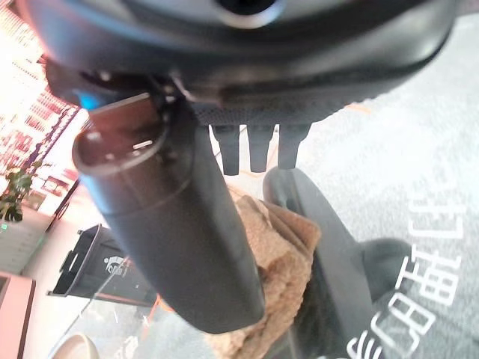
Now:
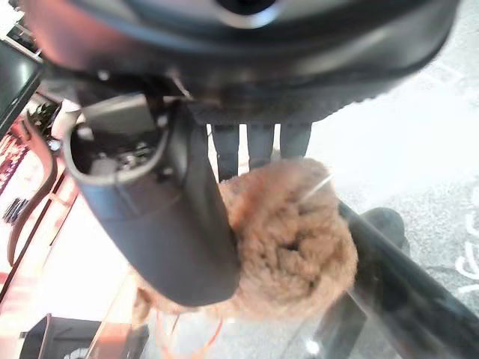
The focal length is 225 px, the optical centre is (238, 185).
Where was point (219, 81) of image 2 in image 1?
on the gripper
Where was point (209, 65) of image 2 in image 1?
on the gripper
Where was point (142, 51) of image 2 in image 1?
on the gripper
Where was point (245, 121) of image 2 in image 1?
on the gripper
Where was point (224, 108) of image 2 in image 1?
on the gripper
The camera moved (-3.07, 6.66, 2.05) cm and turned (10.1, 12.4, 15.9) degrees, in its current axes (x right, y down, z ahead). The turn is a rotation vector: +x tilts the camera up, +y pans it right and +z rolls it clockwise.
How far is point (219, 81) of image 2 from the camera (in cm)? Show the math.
In image 1: it moves with the camera, so can't triangulate
Depth ≈ 5.0 cm
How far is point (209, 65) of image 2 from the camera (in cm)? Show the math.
In image 1: it moves with the camera, so can't triangulate
Depth ≈ 4.6 cm
